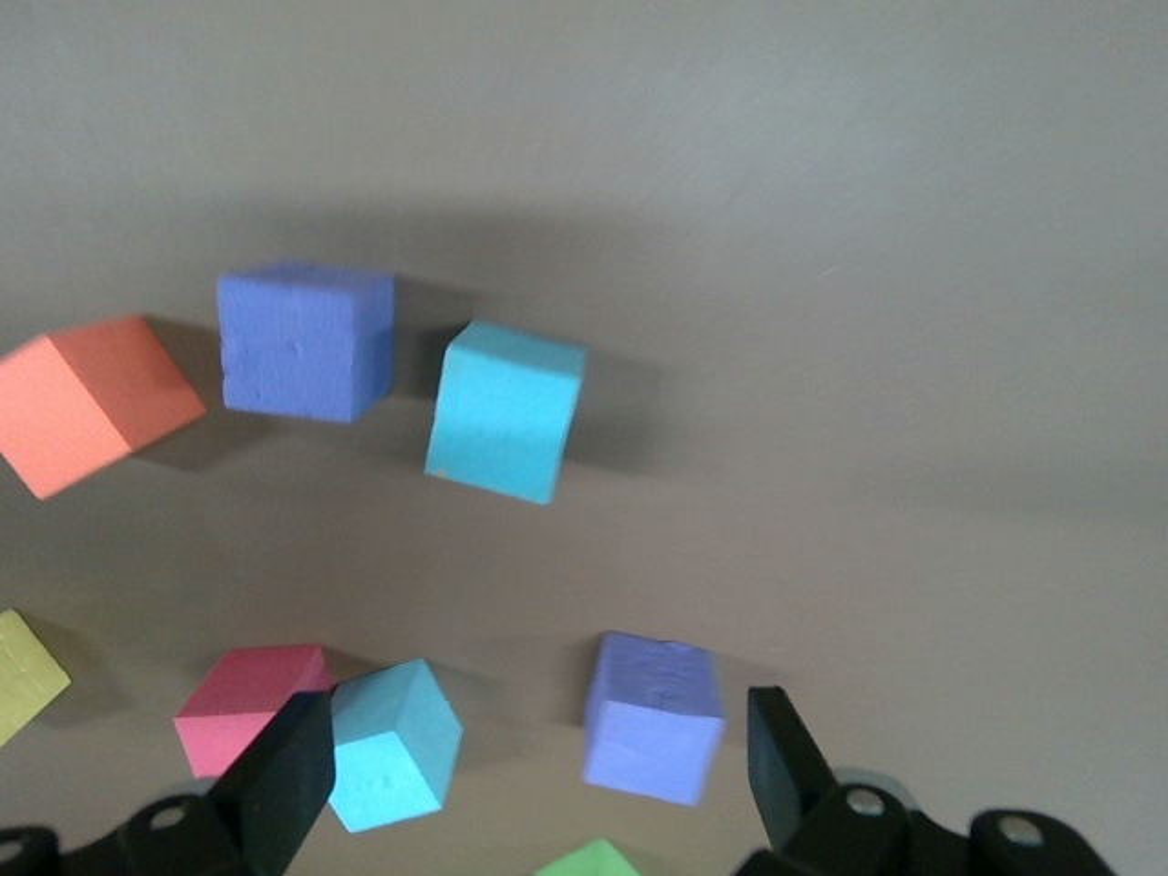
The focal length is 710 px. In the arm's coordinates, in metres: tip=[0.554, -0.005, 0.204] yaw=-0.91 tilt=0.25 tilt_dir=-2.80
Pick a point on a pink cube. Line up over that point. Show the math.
Pink cube: pixel (245, 688)
Spot straight below the gripper: (594, 417)
Error right in the image ≈ -0.192 m
Error up in the image ≈ -0.148 m
Image right, in the arm's axes = (cos(yaw), sin(yaw)) = (cos(-0.91), sin(-0.91)) = (0.614, -0.790)
Image up, in the arm's axes = (-sin(yaw), cos(yaw)) = (0.790, 0.614)
Move = error right × image right + error up × image up = -0.192 × (0.614, -0.790) + (-0.148) × (0.790, 0.614) = (-0.235, 0.061) m
New position = tip + move = (0.554, -0.005) + (-0.235, 0.061) = (0.319, 0.056) m
Length of the move = √((-0.235)² + 0.061²) = 0.243 m
Already lined up (within 0.02 m)? 0.243 ≥ 0.02, so no
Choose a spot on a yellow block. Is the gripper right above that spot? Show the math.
Yellow block: pixel (33, 679)
Spot straight below the gripper: (594, 417)
Error right in the image ≈ -0.336 m
Error up in the image ≈ -0.164 m
Image right, in the arm's axes = (cos(yaw), sin(yaw)) = (cos(-0.91), sin(-0.91)) = (0.614, -0.790)
Image up, in the arm's axes = (-sin(yaw), cos(yaw)) = (0.790, 0.614)
Move = error right × image right + error up × image up = -0.336 × (0.614, -0.790) + (-0.164) × (0.790, 0.614) = (-0.336, 0.165) m
New position = tip + move = (0.554, -0.005) + (-0.336, 0.165) = (0.218, 0.160) m
Length of the move = √((-0.336)² + 0.165²) = 0.374 m
Lined up (within 0.02 m)? 0.374 ≥ 0.02, so no
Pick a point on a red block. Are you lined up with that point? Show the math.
Red block: pixel (92, 393)
Spot straight below the gripper: (594, 417)
Error right in the image ≈ -0.217 m
Error up in the image ≈ 0.028 m
Image right, in the arm's axes = (cos(yaw), sin(yaw)) = (cos(-0.91), sin(-0.91)) = (0.614, -0.790)
Image up, in the arm's axes = (-sin(yaw), cos(yaw)) = (0.790, 0.614)
Move = error right × image right + error up × image up = -0.217 × (0.614, -0.790) + 0.028 × (0.790, 0.614) = (-0.111, 0.189) m
New position = tip + move = (0.554, -0.005) + (-0.111, 0.189) = (0.443, 0.184) m
Length of the move = √((-0.111)² + 0.189²) = 0.219 m
Lined up (within 0.02 m)? 0.219 ≥ 0.02, so no
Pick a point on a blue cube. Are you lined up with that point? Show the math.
Blue cube: pixel (305, 329)
Spot straight below the gripper: (594, 417)
Error right in the image ≈ -0.113 m
Error up in the image ≈ 0.058 m
Image right, in the arm's axes = (cos(yaw), sin(yaw)) = (cos(-0.91), sin(-0.91)) = (0.614, -0.790)
Image up, in the arm's axes = (-sin(yaw), cos(yaw)) = (0.790, 0.614)
Move = error right × image right + error up × image up = -0.113 × (0.614, -0.790) + 0.058 × (0.790, 0.614) = (-0.024, 0.125) m
New position = tip + move = (0.554, -0.005) + (-0.024, 0.125) = (0.530, 0.120) m
Length of the move = √((-0.024)² + 0.125²) = 0.127 m
Lined up (within 0.02 m)? 0.127 ≥ 0.02, so no
